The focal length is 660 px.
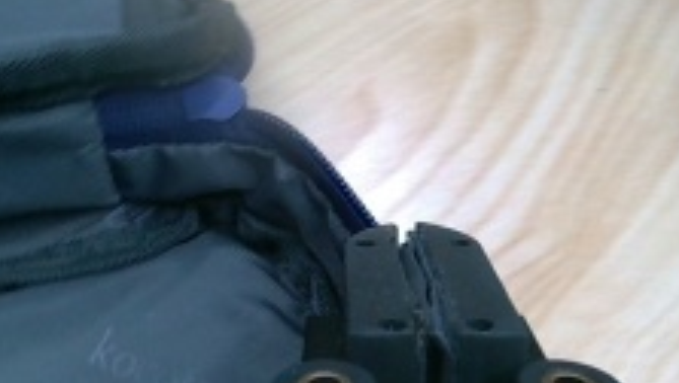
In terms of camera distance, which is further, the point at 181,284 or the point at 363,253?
the point at 181,284

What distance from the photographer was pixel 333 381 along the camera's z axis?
72mm

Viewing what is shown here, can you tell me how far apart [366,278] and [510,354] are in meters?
0.02

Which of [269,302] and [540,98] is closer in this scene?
[269,302]

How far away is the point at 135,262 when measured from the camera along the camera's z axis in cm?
16.2

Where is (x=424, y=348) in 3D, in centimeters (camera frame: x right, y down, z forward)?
(1.1, 2.0, 8.2)

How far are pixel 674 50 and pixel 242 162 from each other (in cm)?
16.6

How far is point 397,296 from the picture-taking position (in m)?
0.09

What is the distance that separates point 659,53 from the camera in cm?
23.1

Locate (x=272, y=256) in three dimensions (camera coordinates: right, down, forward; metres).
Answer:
(-0.017, 0.017, 0.165)

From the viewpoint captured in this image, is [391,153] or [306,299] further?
[391,153]

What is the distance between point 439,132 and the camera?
7.73 inches

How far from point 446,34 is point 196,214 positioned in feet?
0.36

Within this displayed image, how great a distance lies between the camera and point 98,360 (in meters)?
0.14

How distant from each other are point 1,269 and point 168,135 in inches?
1.94

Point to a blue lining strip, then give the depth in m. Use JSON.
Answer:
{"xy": [175, 110], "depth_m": 0.151}

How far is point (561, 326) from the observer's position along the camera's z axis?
0.16 m

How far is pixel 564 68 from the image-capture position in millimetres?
221

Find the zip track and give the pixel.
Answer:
[342, 199]
